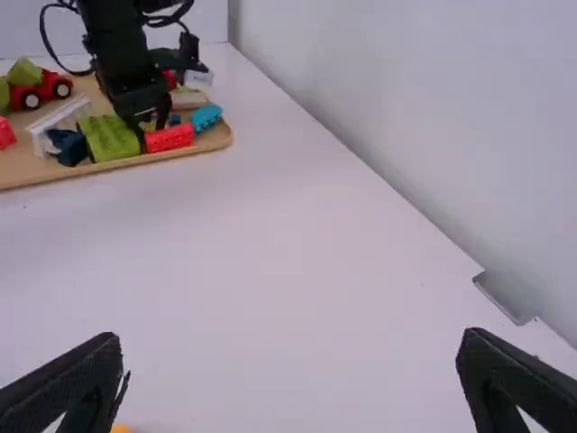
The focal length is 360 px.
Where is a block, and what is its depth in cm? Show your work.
Position in the image: (111, 139)
Opposite edges: (87, 140), (132, 132)
Size in the image = √((132 - 87)² + (140 - 132)²) = 46 px
Actual size ≈ 5.5 cm
Distance from the camera = focal length × actual size / size in the image = 360 × 5.5 / 46 = 43.0 cm
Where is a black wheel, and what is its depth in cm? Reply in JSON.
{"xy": [60, 89], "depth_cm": 53.5}
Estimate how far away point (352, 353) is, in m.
0.315
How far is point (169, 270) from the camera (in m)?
0.352
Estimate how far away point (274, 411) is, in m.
0.272
